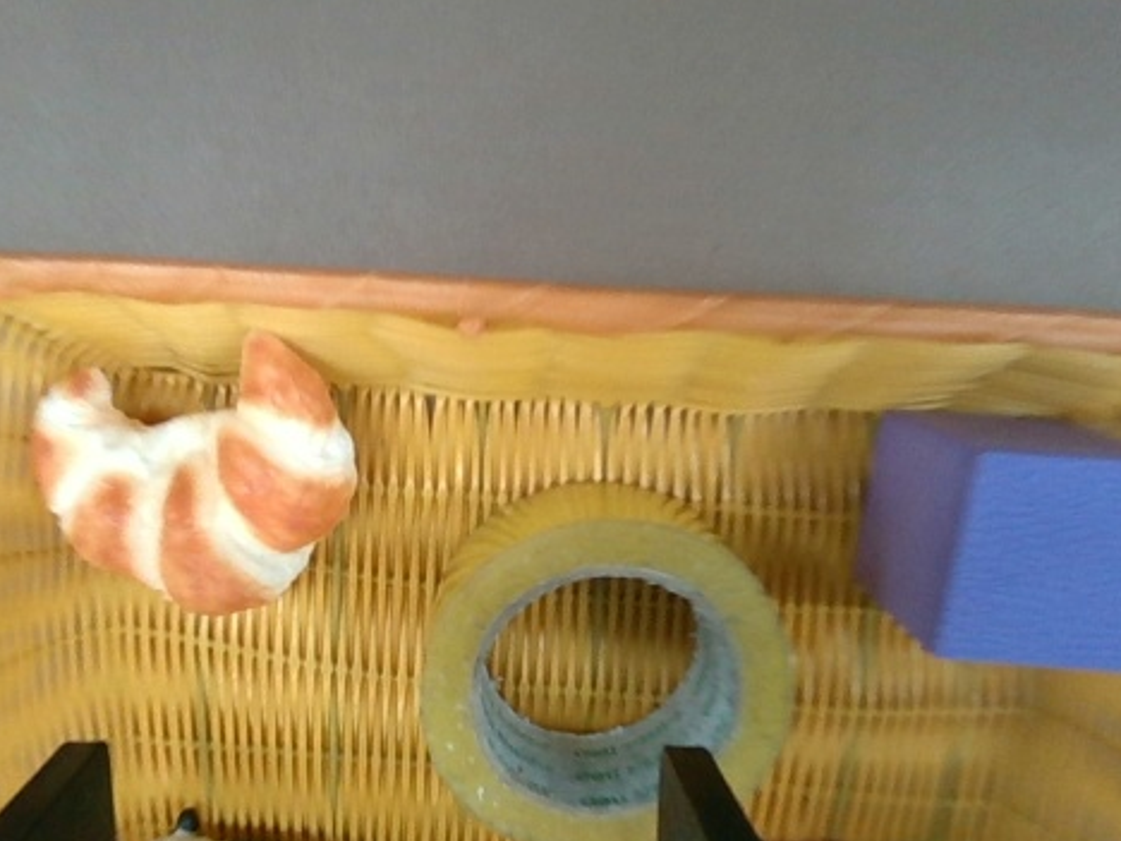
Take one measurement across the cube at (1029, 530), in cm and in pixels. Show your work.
True size: about 7.0 cm
Opposite edges: (1016, 664), (1040, 423)
Apparent size = sqrt((1040 - 1016)^2 + (664 - 423)^2) = 242 px
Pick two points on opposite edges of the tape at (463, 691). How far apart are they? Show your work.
True size: about 11.3 cm
Opposite edges: (434, 768), (755, 577)
Apparent size = sqrt((755 - 434)^2 + (768 - 577)^2) = 374 px
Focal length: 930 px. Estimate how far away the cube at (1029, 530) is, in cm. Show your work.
Distance = focal length * true size / apparent size = 930 * 7.0 / 242 = 26.9 cm
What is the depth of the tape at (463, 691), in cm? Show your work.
Distance = focal length * true size / apparent size = 930 * 11.3 / 374 = 28.1 cm
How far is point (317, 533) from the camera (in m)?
0.28
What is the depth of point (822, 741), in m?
0.33
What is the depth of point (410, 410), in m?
0.32
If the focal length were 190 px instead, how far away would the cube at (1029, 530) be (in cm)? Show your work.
Distance = focal length * true size / apparent size = 190 * 7.0 / 242 = 5.5 cm
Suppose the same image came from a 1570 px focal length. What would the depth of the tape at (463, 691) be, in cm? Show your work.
Distance = focal length * true size / apparent size = 1570 * 11.3 / 374 = 47.4 cm
